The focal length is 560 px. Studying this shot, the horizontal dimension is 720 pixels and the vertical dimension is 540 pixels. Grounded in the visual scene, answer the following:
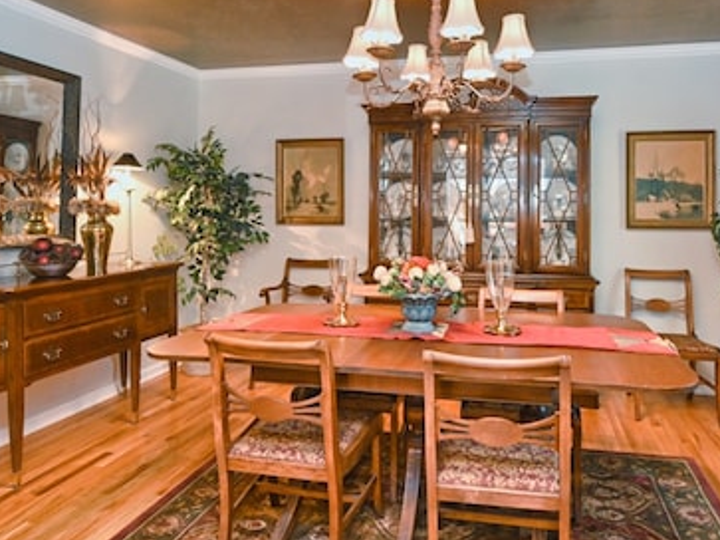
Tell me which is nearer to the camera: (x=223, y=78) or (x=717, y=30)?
(x=717, y=30)

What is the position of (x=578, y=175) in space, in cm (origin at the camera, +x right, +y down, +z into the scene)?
(153, -66, 365)

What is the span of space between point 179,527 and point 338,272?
4.00ft

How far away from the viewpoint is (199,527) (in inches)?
99.1

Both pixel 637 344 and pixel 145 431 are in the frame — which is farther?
pixel 145 431

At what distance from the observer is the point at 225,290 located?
4555 millimetres

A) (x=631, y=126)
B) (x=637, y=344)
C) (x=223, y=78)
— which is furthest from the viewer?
(x=223, y=78)

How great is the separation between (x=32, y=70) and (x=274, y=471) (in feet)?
9.12

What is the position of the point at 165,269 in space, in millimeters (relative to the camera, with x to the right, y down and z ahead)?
(-1199, -28, 3772)

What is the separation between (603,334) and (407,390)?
0.91m

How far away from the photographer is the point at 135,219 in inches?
171

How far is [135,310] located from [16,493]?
3.45 feet

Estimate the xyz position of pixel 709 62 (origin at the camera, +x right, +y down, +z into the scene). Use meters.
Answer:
(2.47, -1.47, 3.50)

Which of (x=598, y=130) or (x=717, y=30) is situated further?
(x=598, y=130)

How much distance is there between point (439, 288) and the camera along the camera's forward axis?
2.25 m

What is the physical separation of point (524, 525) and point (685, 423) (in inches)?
81.4

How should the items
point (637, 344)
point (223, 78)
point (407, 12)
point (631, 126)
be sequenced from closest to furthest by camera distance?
point (637, 344) → point (407, 12) → point (631, 126) → point (223, 78)

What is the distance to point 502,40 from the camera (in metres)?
2.20

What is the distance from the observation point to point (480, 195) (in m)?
3.87

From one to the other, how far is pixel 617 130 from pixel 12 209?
384 centimetres

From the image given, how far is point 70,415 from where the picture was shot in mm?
3802

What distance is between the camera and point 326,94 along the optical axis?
14.7ft

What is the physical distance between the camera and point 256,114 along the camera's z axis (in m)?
4.72
